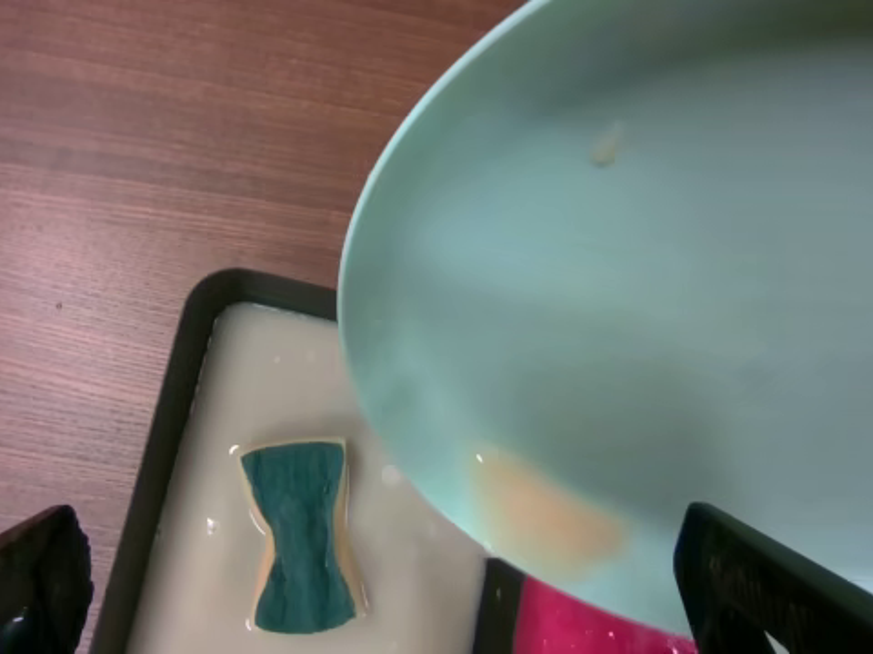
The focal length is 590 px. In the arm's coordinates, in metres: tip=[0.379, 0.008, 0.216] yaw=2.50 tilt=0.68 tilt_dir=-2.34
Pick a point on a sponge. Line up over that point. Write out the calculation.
Sponge: at (311, 598)
Spot straight below the gripper: (338, 482)
Gap right in the image ~ -0.011 m
Gap up in the image ~ -0.053 m
Image right, in the arm's axes = (cos(yaw), sin(yaw)) = (cos(2.50), sin(2.50)) = (-0.801, 0.598)
Image up, in the arm's axes = (-sin(yaw), cos(yaw)) = (-0.598, -0.801)
Move = gap right * image right + gap up * image up = -0.011 * (-0.801, 0.598) + (-0.053) * (-0.598, -0.801) = (0.041, 0.036) m
Goal = tip + move = (0.379, 0.008) + (0.041, 0.036) = (0.420, 0.044) m
Distance to move = sqrt(0.041**2 + 0.036**2) = 0.055 m
Already lined up (within 0.02 m)? 0.055 >= 0.02, so no
